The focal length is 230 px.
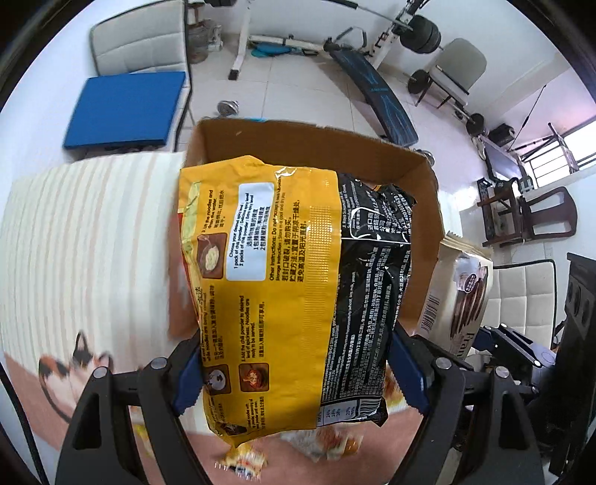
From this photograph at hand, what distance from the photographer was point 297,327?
8.0cm

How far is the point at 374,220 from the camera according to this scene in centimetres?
8.3

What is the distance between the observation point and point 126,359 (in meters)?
0.222

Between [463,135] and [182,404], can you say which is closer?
[182,404]

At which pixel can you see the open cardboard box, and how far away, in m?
(309, 146), 0.259 m

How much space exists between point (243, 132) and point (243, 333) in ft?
0.749

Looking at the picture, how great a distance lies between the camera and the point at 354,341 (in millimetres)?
85

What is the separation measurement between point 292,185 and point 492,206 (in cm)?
203.4

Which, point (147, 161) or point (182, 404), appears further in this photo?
point (147, 161)

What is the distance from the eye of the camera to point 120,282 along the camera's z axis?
0.236 metres

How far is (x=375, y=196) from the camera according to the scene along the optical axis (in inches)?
3.51

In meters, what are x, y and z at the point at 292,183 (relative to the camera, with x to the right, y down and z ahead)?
(-0.002, -0.026, 0.083)

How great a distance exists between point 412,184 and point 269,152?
231mm

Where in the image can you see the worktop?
(93, 243)

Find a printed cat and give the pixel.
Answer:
(71, 366)

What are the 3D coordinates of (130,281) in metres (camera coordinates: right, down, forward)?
(-0.223, 0.037, 0.240)

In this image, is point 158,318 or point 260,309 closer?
point 260,309

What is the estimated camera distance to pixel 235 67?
1016mm

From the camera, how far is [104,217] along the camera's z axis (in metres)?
0.238

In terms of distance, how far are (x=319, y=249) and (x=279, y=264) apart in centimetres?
1.5
